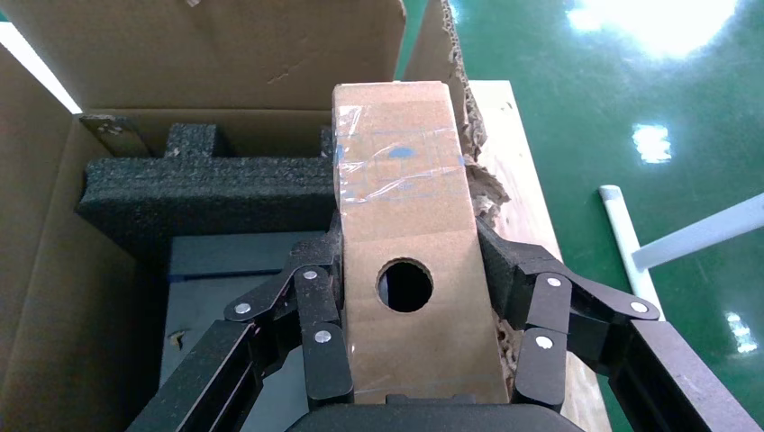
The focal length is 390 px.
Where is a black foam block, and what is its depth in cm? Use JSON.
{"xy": [195, 193], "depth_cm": 34.6}
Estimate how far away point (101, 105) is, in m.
0.352
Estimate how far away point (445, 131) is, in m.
0.160
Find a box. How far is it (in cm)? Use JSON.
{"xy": [234, 63], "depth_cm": 32.9}
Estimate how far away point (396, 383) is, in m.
0.123
